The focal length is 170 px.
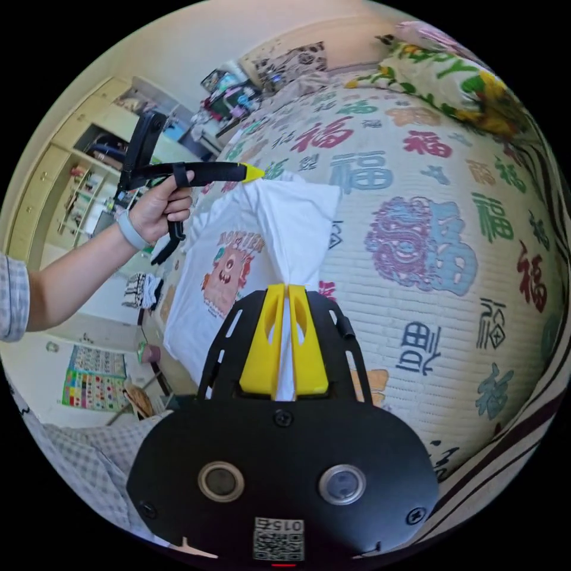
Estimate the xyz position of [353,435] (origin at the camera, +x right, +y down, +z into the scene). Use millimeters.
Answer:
(21, 46, 39)

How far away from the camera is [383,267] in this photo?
0.957 ft

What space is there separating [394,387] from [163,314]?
1060 millimetres

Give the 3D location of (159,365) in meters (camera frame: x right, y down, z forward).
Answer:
(-2.177, 1.271, 2.174)

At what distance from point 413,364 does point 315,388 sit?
0.928ft

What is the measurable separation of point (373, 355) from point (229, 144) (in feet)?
5.822

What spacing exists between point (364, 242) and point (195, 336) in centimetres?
62.7

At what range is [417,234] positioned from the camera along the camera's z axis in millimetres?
265

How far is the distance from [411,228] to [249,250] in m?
0.435

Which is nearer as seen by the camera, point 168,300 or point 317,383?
point 317,383

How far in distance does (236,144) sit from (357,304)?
1.475 meters

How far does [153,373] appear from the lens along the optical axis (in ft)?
6.564

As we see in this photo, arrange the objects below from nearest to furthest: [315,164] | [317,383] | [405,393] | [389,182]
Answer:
[317,383], [405,393], [389,182], [315,164]

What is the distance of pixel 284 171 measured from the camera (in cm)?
51.7

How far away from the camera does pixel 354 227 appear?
0.340 metres

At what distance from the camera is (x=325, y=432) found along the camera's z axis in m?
0.041

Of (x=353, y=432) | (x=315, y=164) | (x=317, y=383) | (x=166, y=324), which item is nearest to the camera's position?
(x=353, y=432)

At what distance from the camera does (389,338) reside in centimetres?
25.9

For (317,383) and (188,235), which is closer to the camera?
(317,383)

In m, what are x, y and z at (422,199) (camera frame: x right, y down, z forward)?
(0.301, -0.204, 0.267)

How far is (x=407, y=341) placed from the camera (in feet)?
0.792

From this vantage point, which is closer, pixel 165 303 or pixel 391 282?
pixel 391 282

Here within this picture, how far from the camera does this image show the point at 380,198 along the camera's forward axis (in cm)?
32.1
